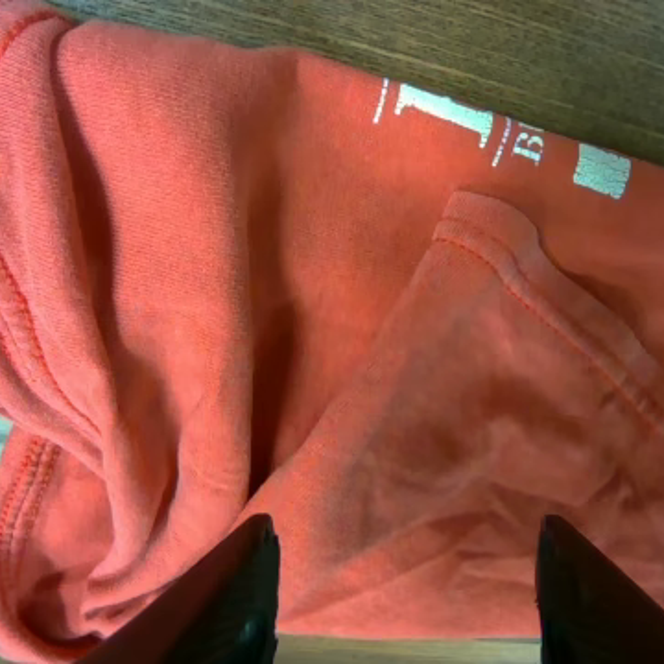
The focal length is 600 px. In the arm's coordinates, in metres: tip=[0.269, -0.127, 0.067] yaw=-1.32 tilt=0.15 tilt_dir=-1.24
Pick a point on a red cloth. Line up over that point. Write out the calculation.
Red cloth: pixel (347, 310)
Spot straight below the gripper: (374, 374)
Gap right in the picture: about -0.005 m
Gap up in the picture: about 0.012 m
Picture right, in the arm's axes = (cos(yaw), sin(yaw)) = (cos(-1.32), sin(-1.32)) = (0.248, -0.969)
Picture up, in the arm's axes = (-sin(yaw), cos(yaw)) = (0.969, 0.248)
Move = gap right * picture right + gap up * picture up = -0.005 * (0.248, -0.969) + 0.012 * (0.969, 0.248) = (0.010, 0.008) m
Goal = tip + move = (0.269, -0.127) + (0.010, 0.008) = (0.279, -0.119) m
Length of the move = sqrt(0.010^2 + 0.008^2) = 0.013 m
Lined up before the move (within 0.02 m)? 0.013 < 0.02, so yes
